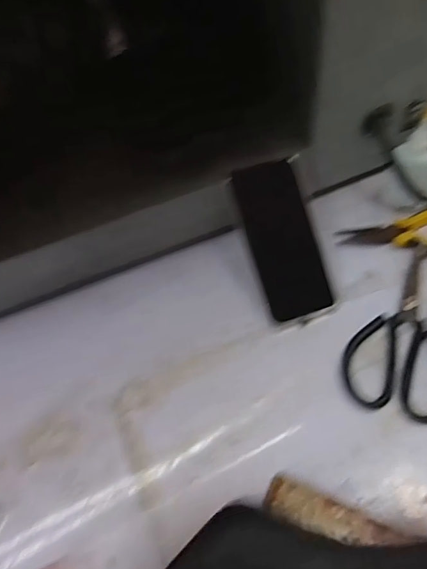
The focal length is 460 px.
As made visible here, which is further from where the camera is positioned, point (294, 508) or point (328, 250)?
point (328, 250)

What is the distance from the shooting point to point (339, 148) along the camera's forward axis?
464 mm

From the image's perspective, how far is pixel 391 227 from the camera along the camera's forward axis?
501 millimetres

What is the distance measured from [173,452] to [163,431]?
22 millimetres

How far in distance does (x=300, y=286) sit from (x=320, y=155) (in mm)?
137

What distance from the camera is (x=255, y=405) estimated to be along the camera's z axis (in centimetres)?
42.2

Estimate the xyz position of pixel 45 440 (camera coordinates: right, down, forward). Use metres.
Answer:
(-0.145, 0.138, 0.422)

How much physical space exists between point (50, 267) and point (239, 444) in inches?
10.03

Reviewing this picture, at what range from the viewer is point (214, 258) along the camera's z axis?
52.2cm

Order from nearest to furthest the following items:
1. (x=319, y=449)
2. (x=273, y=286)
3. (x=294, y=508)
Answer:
(x=294, y=508) → (x=319, y=449) → (x=273, y=286)

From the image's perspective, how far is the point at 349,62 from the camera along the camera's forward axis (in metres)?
0.407

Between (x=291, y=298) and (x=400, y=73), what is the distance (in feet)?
0.812

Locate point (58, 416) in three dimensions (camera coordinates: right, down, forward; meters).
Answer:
(-0.138, 0.120, 0.433)

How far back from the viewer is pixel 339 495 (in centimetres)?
37.6

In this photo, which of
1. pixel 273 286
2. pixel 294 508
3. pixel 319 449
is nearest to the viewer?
pixel 294 508

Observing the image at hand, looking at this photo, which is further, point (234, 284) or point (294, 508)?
point (234, 284)

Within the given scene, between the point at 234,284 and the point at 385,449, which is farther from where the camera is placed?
the point at 234,284

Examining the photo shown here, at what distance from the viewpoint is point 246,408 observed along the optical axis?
0.422m

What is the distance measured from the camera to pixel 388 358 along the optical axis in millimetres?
424

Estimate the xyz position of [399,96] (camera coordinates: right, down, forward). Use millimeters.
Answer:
(193, -193, 451)

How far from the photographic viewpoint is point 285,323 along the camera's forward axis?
46.4 centimetres

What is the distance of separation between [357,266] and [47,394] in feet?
1.087

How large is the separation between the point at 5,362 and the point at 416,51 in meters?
0.495
